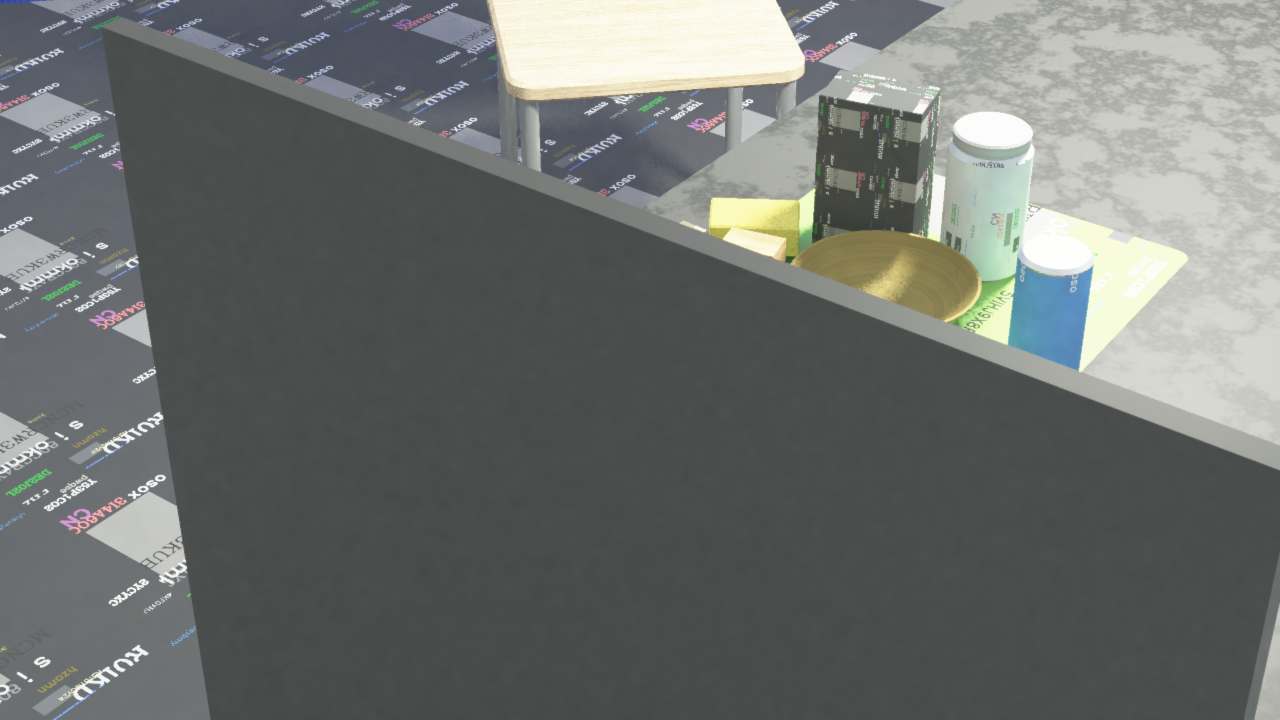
Please determine how far apart the bowl at (898, 270) and the can at (1051, 298) are. No need to be exact.
=> 0.2 m
For a two-finger grasp, how wide is the box at (874, 155)? No need to be exact.
=> 0.1 m
The jar at (987, 191) from the box at (874, 155), distance? No need to be exact.
=> 0.1 m
teleop here, will the jar fit between the pads at 0.04 m open? (yes/no)
=> no
